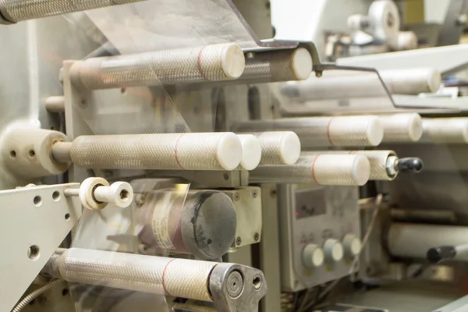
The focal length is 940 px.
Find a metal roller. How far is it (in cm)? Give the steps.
Location: (153, 151)
Opposite edges: (51, 151), (242, 151)
Apparent size = 242 - 51 = 191 px
True size ~ 26.9 cm
Distance from the camera = focal length * true size / apparent size = 940 * 26.9 / 191 = 132.4 cm
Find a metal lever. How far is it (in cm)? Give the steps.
Location: (409, 164)
Opposite edges: (396, 164), (423, 164)
Apparent size = 423 - 396 = 27 px
True size ~ 4.5 cm
Distance from the camera = focal length * true size / apparent size = 940 * 4.5 / 27 = 156.7 cm
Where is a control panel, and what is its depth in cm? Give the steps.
Location: (317, 233)
Opposite edges: (307, 287), (325, 186)
Apparent size = sqrt((325 - 307)**2 + (287 - 186)**2) = 103 px
True size ~ 18.7 cm
Distance from the camera = focal length * true size / apparent size = 940 * 18.7 / 103 = 170.7 cm
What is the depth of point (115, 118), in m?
1.435
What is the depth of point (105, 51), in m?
1.467
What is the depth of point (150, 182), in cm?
140.8
